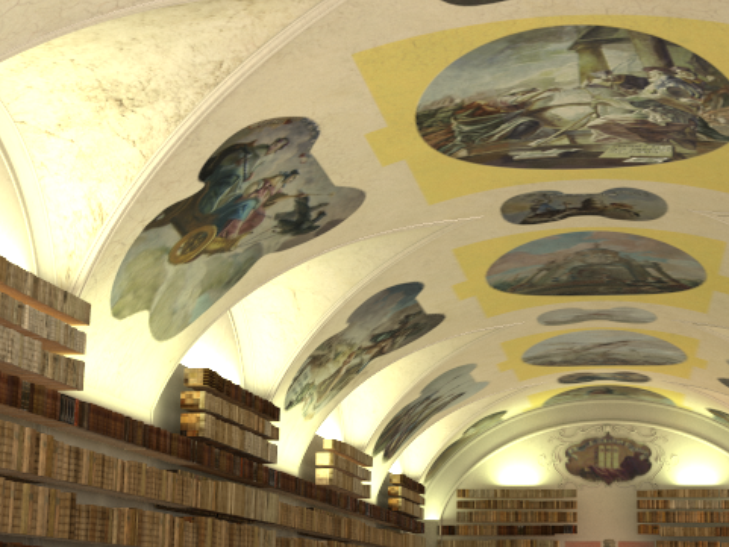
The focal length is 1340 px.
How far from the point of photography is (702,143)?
53.5 ft

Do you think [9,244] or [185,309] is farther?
[185,309]

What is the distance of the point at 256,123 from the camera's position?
46.9 feet

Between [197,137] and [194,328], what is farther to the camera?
[194,328]

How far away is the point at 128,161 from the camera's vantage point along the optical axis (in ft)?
45.5

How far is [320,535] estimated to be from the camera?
2541 centimetres

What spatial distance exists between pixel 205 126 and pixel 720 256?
10388 millimetres

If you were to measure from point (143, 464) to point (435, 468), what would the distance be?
23423mm

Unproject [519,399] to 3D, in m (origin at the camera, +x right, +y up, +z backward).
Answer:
(4.20, -3.42, -36.25)

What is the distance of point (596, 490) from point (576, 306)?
42.4ft

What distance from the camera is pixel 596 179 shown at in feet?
60.2

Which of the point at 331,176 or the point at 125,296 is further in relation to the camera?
the point at 331,176

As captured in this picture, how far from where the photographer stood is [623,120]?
16022mm

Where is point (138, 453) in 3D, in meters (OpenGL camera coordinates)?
(-2.83, -2.27, -16.96)

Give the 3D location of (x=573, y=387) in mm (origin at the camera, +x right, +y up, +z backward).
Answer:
(5670, -3080, -36084)

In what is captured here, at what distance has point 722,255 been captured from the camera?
2100 centimetres

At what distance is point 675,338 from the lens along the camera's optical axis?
2845 centimetres

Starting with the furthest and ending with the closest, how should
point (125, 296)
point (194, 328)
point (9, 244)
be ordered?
point (194, 328)
point (125, 296)
point (9, 244)

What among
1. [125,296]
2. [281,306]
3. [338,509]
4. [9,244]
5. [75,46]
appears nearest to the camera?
[75,46]

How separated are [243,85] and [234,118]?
0.63 m

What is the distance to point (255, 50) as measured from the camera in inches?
511

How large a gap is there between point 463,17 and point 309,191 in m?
4.05

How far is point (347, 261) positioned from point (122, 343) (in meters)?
5.36
